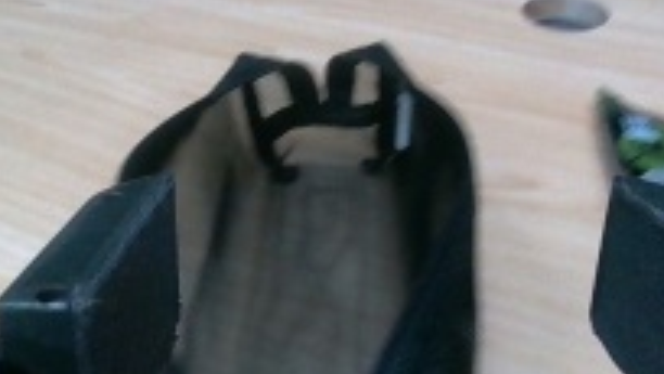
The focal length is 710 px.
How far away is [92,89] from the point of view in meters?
0.385

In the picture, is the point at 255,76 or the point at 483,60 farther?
the point at 483,60

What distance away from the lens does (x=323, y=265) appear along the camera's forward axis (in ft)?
0.905

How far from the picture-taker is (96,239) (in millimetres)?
79

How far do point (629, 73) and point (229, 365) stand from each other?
0.261m

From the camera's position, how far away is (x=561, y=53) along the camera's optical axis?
15.33 inches

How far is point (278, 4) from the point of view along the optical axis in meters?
0.453

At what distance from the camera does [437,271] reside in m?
0.168

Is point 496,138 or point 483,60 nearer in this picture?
point 496,138

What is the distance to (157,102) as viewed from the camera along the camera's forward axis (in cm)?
37.2

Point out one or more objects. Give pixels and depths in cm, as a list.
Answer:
- pouch (314,330): 25.2 cm

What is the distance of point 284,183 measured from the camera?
12.42 inches

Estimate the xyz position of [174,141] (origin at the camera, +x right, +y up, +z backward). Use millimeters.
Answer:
(-51, 15, -227)

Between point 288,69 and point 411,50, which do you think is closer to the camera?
point 288,69

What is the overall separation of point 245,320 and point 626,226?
0.597 ft

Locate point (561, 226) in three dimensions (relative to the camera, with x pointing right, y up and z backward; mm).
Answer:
(92, -16, -287)

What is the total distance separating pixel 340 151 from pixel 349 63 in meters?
0.057

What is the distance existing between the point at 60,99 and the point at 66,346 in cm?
34.1
